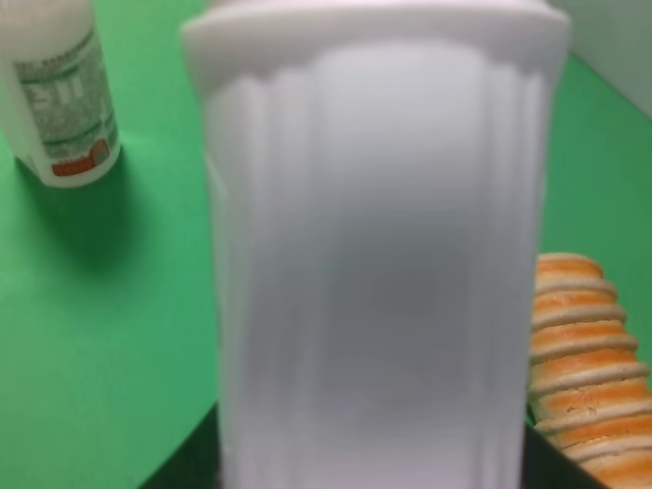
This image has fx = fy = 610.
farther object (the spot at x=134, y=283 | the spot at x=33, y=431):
the spot at x=134, y=283
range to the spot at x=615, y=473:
0.273 m
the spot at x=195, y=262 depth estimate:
0.327 m
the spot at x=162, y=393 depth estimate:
0.291 m
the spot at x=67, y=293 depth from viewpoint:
0.305 m
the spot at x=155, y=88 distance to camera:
0.379 m
